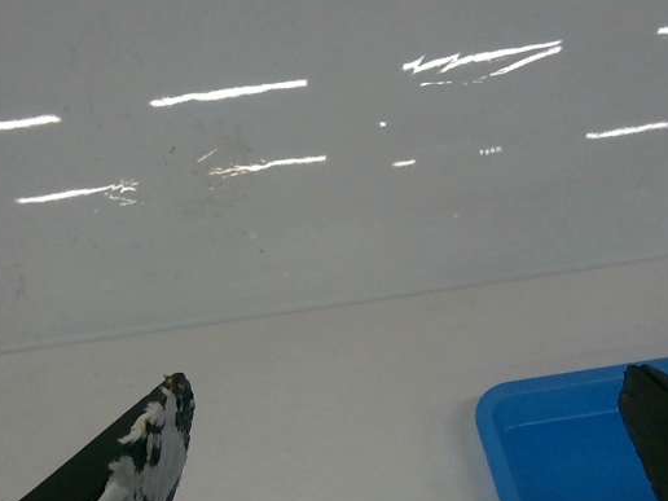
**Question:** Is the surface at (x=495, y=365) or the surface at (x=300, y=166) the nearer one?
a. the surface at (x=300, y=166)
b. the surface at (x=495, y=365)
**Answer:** b

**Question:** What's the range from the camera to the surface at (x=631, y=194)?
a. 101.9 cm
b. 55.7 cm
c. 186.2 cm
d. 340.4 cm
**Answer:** b

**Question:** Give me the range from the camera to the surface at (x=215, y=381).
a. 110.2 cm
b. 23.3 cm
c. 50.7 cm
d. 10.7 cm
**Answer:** c

